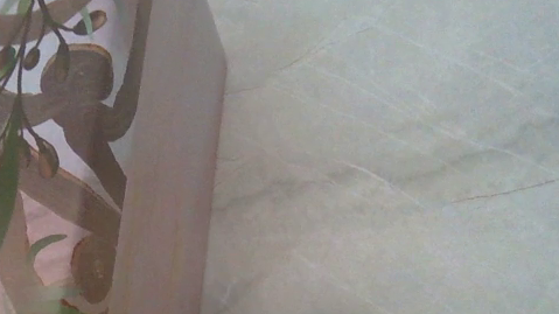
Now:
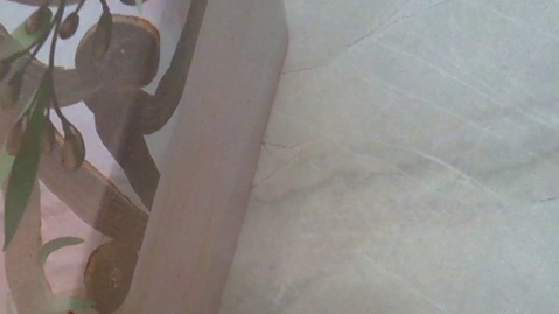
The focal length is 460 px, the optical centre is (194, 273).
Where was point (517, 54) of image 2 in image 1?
[426, 75]
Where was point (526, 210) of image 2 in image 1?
[439, 211]
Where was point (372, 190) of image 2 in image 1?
[306, 197]
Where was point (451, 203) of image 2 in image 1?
[374, 207]
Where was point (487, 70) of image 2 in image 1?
[402, 89]
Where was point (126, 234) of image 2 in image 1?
moved
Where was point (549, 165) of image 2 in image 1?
[456, 171]
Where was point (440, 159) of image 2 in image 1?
[364, 168]
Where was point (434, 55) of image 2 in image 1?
[357, 76]
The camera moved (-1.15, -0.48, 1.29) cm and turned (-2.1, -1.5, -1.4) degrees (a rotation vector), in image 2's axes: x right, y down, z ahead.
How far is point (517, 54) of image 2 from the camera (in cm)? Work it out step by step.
Same point in image 1: (426, 75)
Lens distortion: small
Corrected for the turn = (426, 75) rotated by (2.1, 1.5, 1.4) degrees = (451, 58)
Disparity in x = 451 - 517 = -66 px
Pixels from centre = 451 - 194 = 257 px
Depth = (focal length · move right - pixels from centre · move ahead) / disparity = (460 · (-1.15) - 257 · 1.29) / (-66) = (-529 - 331.53) / (-66) = -860.53 / (-66) = 13.0 cm
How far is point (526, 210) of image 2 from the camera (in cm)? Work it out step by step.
Same point in image 1: (439, 211)
Lens distortion: small
Corrected for the turn = (439, 211) rotated by (2.1, 1.5, 1.4) degrees = (458, 199)
Disparity in x = 458 - 526 = -68 px
Pixels from centre = 458 - 194 = 264 px
Depth = (focal length · move right - pixels from centre · move ahead) / disparity = (460 · (-1.15) - 264 · 1.29) / (-68) = (-529 - 340.56) / (-68) = -869.56 / (-68) = 12.8 cm
